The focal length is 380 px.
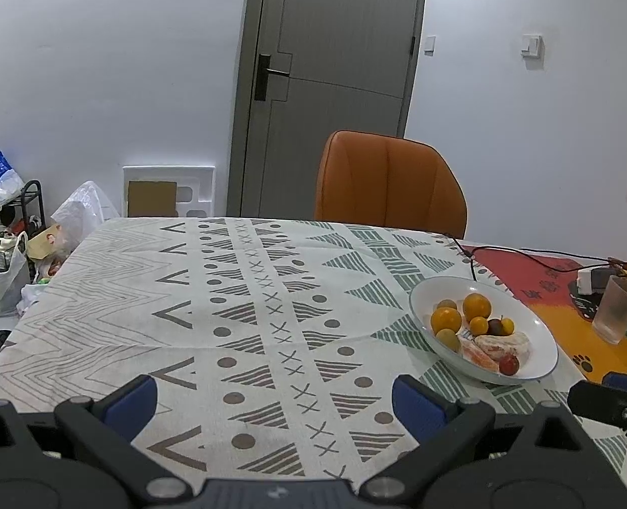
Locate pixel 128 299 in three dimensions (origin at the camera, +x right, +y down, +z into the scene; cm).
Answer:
(-21.4, 4.9, 39.4)

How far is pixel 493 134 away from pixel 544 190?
35.0 cm

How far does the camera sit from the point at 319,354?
1.232ft

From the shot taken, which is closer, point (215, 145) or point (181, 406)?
point (181, 406)

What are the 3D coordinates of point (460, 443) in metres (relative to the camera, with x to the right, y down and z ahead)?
(0.034, 0.041, 0.072)

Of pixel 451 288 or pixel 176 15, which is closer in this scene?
pixel 451 288

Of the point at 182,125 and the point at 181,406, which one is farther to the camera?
the point at 182,125

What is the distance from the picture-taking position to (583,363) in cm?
44.3

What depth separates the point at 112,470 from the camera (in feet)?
0.182

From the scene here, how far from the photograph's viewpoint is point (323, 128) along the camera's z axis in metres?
1.837

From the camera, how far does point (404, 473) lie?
0.063 m

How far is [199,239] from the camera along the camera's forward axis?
570mm

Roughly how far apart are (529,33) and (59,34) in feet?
6.540

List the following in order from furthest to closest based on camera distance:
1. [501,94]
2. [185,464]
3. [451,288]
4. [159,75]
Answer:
[159,75]
[501,94]
[451,288]
[185,464]

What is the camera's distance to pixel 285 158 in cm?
185.4

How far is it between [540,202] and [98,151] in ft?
6.240

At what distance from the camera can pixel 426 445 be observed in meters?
0.073

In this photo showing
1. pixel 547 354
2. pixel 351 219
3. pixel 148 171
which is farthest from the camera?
pixel 148 171

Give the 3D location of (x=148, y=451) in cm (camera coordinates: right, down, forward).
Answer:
(-12.0, 14.5, 22.9)

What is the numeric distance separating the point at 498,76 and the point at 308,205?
117.1 cm

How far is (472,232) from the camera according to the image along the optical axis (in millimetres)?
1435

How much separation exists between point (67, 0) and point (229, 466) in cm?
200.5

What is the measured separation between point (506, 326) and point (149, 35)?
1791mm
